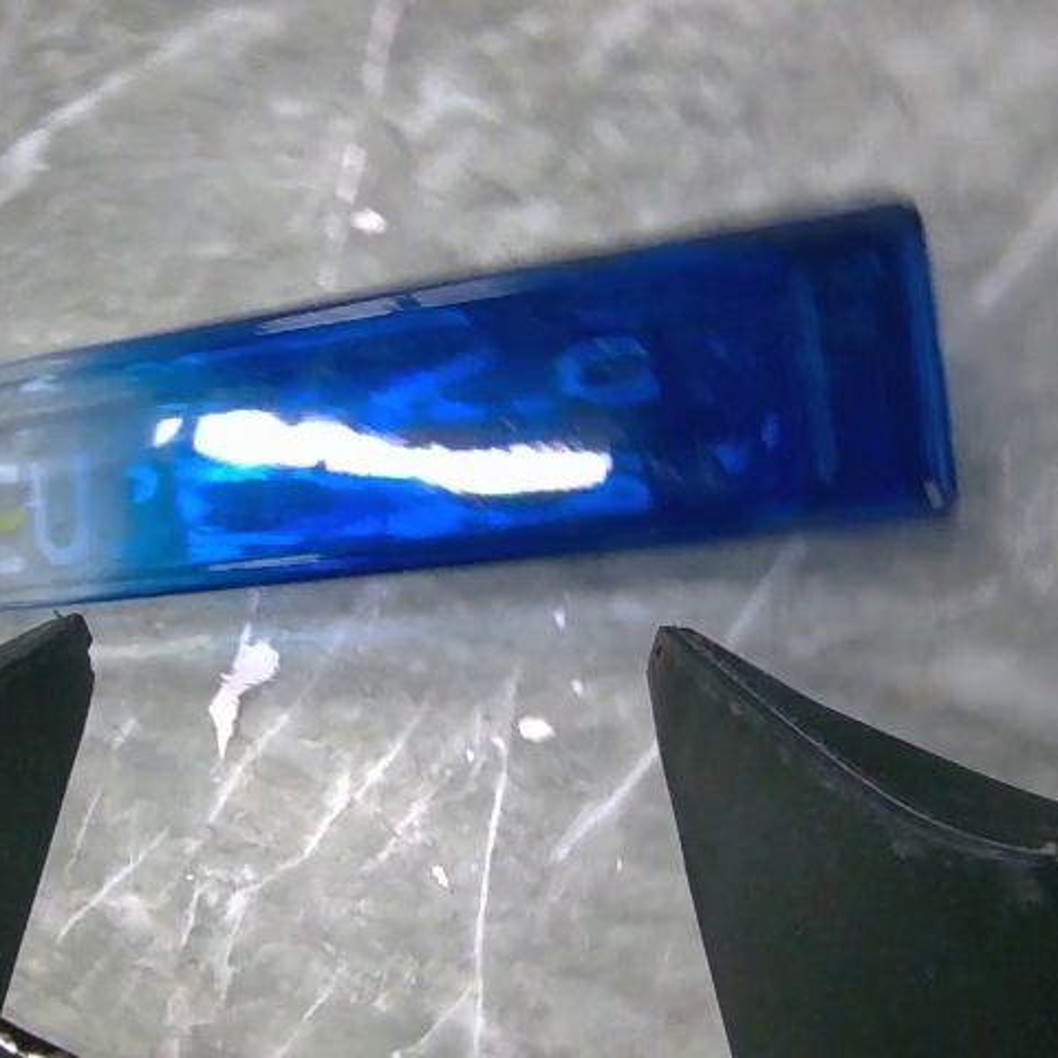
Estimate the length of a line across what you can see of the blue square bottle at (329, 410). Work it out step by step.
True span ≈ 5.9 cm
Edge pixels: (317, 305), (349, 572)
Apparent span = √((349 − 317)² + (572 − 305)²) = 269 px
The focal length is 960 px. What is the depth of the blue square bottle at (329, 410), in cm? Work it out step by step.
Depth = focal length × true span / apparent span = 960 × 5.9 / 269 = 21.1 cm
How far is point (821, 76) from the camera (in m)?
0.23
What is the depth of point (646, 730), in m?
0.23
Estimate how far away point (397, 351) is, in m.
0.20
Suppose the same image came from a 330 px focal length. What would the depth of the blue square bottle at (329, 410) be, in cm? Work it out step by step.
Depth = focal length × true span / apparent span = 330 × 5.9 / 269 = 7.2 cm
